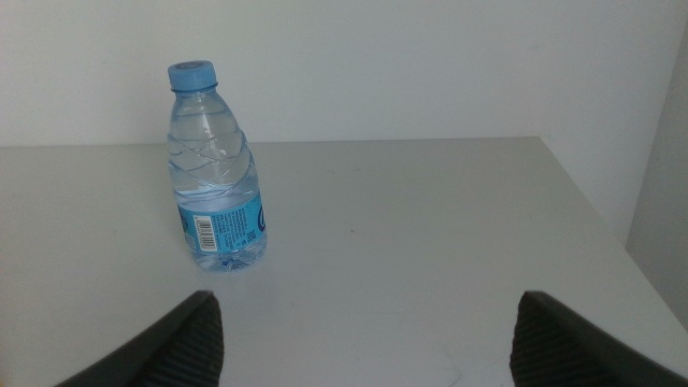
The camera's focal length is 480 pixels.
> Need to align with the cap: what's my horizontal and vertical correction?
left 11.1 centimeters / up 3.4 centimeters
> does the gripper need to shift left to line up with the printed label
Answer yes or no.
yes
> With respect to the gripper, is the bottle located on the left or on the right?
left
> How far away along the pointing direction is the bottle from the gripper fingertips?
24.5 centimeters
